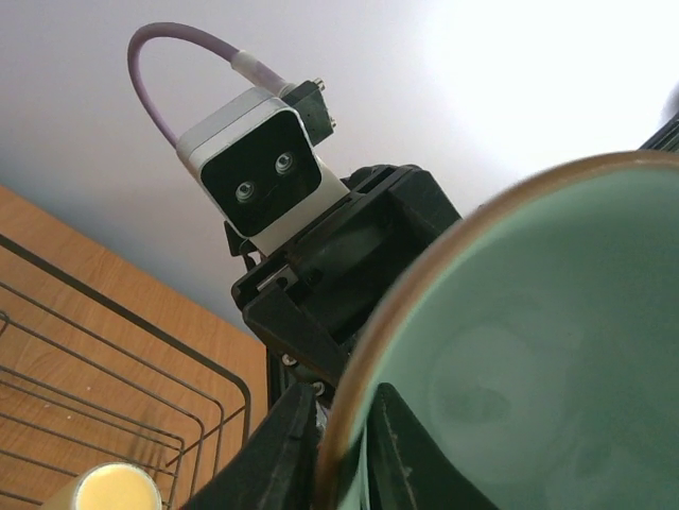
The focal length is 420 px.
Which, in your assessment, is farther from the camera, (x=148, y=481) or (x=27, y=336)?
(x=27, y=336)

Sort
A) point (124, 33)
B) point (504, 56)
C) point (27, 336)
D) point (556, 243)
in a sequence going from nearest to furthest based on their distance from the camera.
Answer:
point (556, 243) → point (27, 336) → point (124, 33) → point (504, 56)

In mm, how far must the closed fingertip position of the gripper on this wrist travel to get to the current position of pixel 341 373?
42

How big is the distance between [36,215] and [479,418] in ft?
2.246

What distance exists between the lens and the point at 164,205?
0.690 m

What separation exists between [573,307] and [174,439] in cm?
48.4

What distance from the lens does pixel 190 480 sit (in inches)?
17.92

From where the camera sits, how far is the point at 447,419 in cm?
12.4

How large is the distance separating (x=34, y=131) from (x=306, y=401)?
0.724 m

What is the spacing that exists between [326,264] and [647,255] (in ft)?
0.366

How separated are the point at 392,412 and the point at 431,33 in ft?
2.253

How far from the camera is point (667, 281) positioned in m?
0.117

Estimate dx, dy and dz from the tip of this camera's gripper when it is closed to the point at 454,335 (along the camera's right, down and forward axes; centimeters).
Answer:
(3.3, -1.2, 2.5)

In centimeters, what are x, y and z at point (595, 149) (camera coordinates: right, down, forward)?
(48.1, -19.8, 76.1)

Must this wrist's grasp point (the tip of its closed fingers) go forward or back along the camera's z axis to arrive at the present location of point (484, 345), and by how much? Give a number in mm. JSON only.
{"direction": "forward", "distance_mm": 31}

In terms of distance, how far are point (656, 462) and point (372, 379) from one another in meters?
0.117

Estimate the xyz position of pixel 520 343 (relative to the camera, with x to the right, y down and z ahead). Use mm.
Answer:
(57, 27, 128)

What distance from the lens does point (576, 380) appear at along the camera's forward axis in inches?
5.17

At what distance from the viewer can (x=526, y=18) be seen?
0.641 m

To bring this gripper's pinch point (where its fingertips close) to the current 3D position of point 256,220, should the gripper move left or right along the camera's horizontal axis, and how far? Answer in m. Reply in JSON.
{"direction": "left", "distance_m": 0.033}

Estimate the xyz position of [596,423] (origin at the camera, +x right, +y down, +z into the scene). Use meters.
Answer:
(0.084, 0.054, 0.132)

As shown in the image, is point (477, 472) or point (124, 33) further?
point (124, 33)

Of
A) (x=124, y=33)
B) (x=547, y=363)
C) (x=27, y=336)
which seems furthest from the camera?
(x=124, y=33)

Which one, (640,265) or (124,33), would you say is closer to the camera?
(640,265)

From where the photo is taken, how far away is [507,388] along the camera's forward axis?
128mm

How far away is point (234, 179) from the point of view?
0.489 feet

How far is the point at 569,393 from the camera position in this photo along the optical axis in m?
0.131
